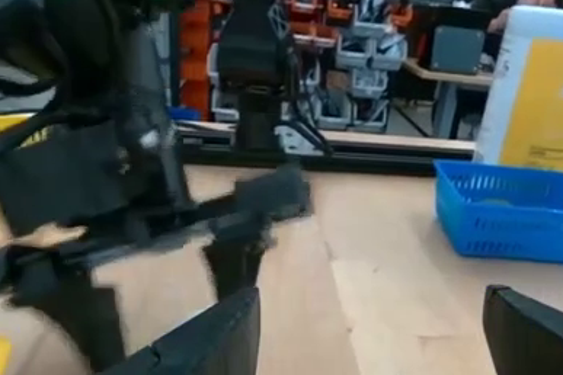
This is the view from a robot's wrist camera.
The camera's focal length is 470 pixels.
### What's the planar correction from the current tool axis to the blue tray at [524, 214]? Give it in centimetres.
right: 16.0cm, then down: 7.7cm

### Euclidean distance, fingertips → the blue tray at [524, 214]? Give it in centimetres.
about 33.6cm

